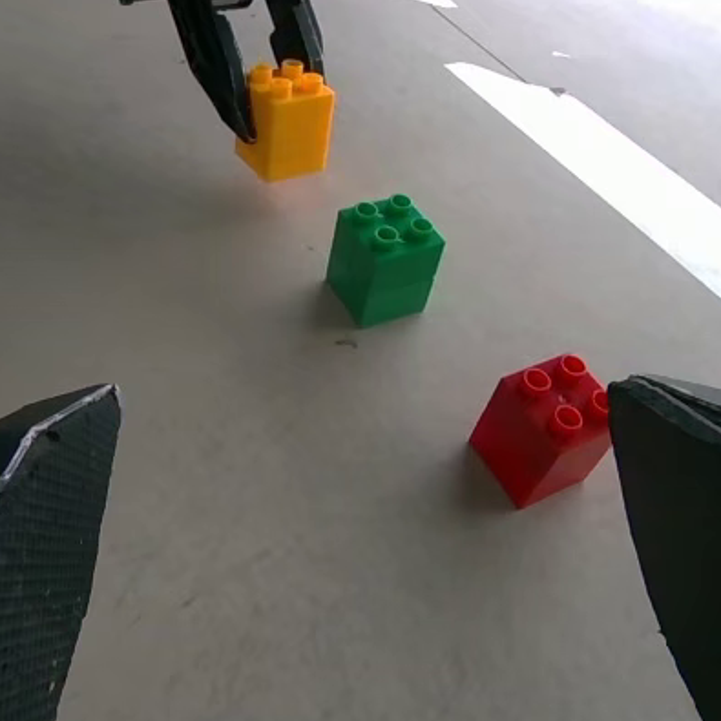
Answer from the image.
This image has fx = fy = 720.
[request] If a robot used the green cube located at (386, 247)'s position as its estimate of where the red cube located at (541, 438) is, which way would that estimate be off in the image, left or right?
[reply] left
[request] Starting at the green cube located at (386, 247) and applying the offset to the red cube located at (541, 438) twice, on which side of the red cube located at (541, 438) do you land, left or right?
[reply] right
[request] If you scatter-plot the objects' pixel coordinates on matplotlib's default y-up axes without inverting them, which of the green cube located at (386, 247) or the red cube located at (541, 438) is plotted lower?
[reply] the green cube
